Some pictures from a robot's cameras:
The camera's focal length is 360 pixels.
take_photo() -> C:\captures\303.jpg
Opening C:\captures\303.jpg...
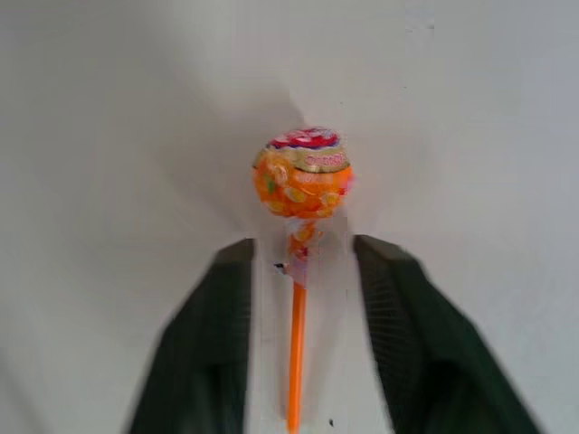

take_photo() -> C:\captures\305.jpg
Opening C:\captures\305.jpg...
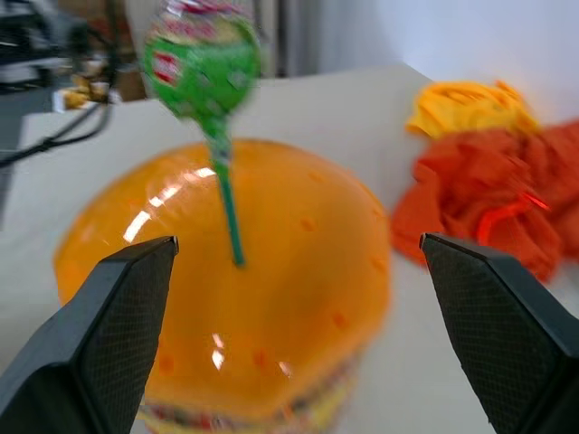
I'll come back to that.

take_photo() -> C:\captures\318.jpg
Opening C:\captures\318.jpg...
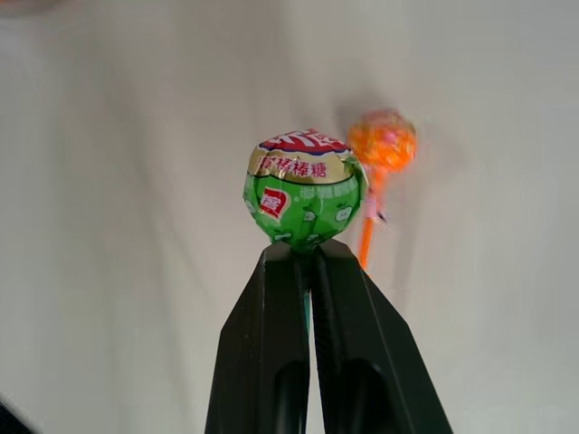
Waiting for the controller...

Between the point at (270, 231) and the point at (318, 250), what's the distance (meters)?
0.013
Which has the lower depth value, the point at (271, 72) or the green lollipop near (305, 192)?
green lollipop near (305, 192)
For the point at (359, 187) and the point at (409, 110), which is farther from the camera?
point at (409, 110)
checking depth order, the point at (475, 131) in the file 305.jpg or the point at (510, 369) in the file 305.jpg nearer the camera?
point at (510, 369) in the file 305.jpg
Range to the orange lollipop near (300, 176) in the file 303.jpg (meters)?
0.087
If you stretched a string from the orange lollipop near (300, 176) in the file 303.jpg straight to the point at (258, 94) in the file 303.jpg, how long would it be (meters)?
0.037
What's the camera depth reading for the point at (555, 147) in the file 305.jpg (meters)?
0.445
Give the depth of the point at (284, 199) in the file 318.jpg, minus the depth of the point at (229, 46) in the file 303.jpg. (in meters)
-0.029
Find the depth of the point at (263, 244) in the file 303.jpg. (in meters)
0.112
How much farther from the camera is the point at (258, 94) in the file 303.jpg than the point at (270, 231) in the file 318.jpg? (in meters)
0.025
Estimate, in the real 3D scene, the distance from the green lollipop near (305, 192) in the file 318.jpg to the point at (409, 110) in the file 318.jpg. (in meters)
0.101
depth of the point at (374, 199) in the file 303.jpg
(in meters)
0.110
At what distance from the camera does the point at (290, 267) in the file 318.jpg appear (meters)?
0.080
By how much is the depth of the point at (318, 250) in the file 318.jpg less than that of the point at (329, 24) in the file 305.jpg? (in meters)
1.008
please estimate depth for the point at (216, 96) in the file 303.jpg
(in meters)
0.110
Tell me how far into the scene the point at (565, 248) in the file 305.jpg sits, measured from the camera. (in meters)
0.393
